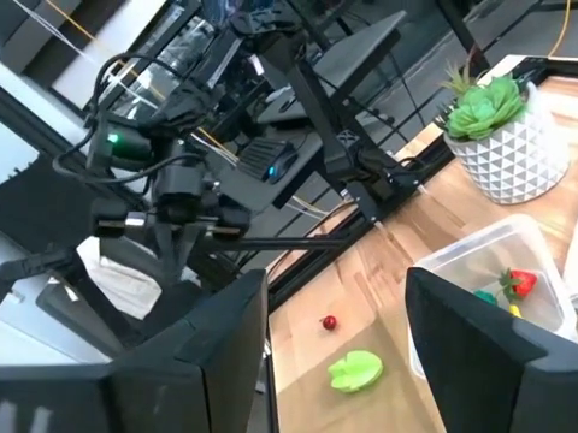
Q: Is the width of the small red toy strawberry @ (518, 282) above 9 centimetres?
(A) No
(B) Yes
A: (A) No
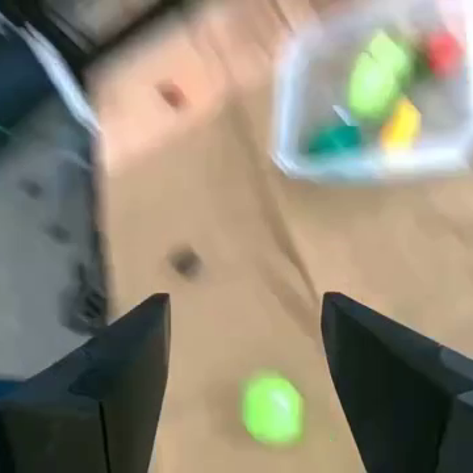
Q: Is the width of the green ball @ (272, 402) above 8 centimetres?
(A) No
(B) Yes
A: (A) No
